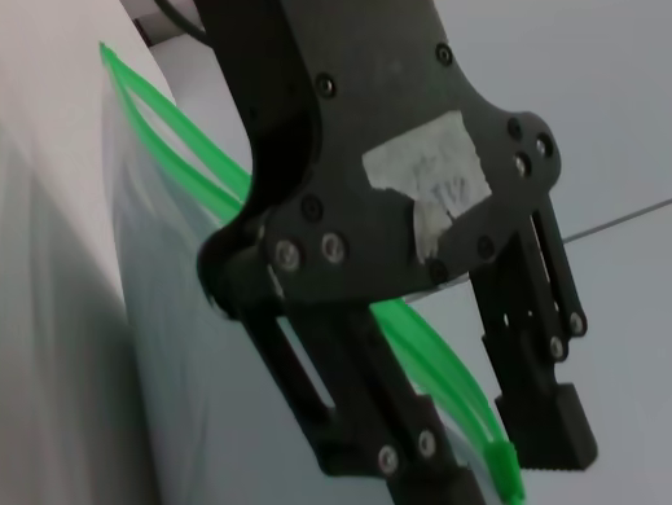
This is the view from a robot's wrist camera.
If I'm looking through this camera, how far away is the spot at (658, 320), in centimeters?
50.1

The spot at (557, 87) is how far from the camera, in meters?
0.653

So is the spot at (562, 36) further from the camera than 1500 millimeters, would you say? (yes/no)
No.

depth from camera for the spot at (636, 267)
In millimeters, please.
528

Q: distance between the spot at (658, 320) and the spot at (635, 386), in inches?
2.0

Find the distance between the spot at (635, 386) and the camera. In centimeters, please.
47.7

